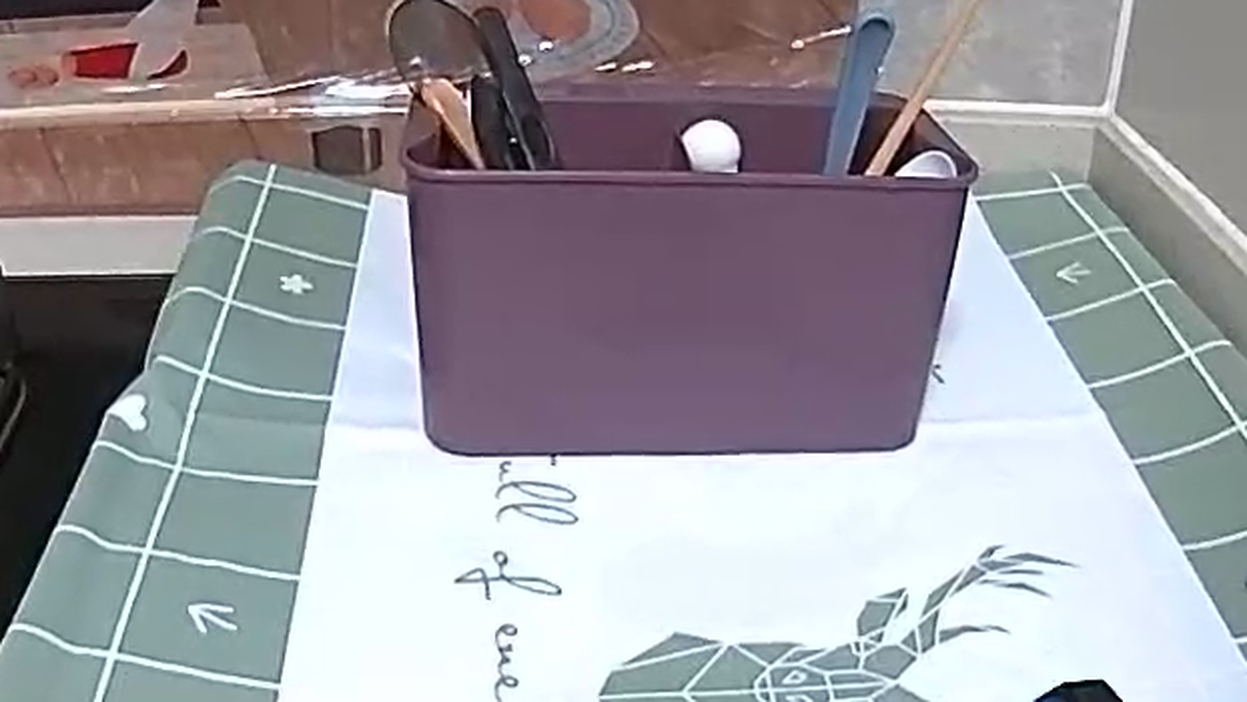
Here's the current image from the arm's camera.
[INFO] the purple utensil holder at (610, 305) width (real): 181 millimetres
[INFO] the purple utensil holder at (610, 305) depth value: 405 millimetres
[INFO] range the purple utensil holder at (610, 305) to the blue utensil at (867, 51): 124 millimetres
